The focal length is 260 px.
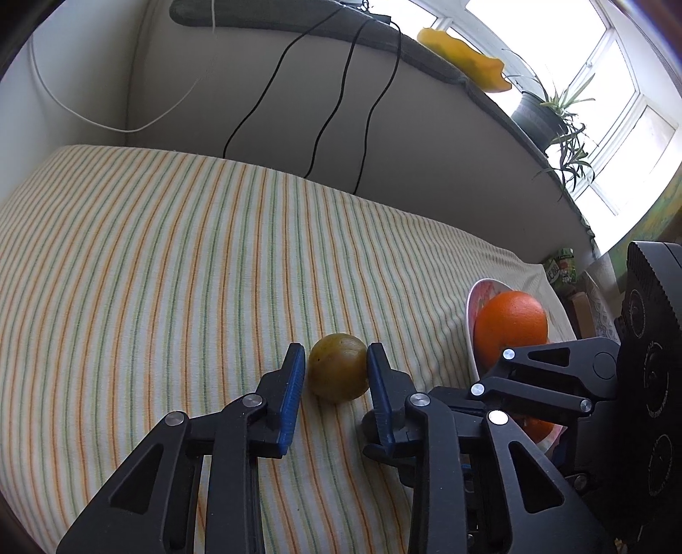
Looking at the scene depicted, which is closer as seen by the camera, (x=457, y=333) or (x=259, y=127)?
(x=457, y=333)

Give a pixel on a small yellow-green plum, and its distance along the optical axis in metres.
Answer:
[338,373], 0.111 metres

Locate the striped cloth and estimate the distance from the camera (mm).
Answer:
(171, 256), 130 mm

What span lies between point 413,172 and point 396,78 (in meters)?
0.18

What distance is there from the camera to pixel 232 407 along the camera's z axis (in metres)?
0.07

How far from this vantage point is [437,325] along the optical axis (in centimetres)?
19.4

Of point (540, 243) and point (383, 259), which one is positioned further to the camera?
point (540, 243)

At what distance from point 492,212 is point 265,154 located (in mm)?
504

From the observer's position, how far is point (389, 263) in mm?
213

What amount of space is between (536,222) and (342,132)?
0.60 meters

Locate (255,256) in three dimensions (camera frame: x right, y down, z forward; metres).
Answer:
(-0.050, -0.016, 0.157)

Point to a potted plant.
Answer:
(550, 115)

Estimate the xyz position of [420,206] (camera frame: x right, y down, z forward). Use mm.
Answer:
(170, -152, 488)

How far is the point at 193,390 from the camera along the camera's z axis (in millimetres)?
100

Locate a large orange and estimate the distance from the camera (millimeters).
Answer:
[510, 326], 148 millimeters

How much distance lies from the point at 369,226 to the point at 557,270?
34.42 inches

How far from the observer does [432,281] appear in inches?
8.92

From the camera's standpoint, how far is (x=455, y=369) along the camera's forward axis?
175 millimetres

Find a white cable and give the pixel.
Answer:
(85, 119)

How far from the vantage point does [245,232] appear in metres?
0.16

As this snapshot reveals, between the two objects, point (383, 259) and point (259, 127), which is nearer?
point (383, 259)

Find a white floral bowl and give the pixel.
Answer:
(471, 324)

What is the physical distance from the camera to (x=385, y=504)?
0.319ft
